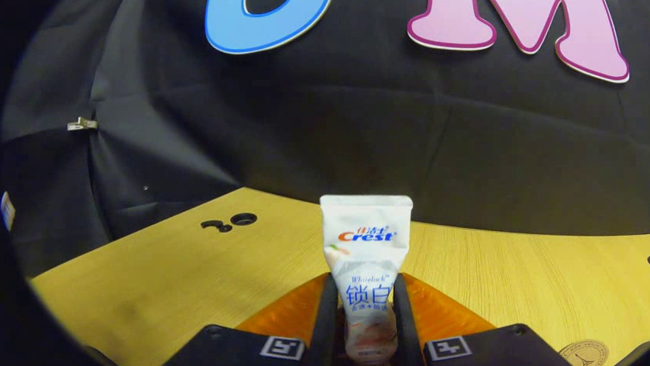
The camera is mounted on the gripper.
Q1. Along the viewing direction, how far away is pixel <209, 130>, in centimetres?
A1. 54.4

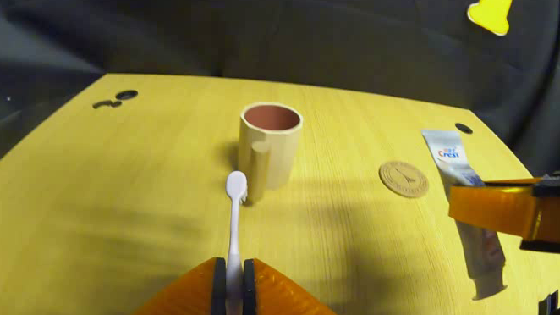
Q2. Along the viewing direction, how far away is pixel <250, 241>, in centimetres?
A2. 28.3

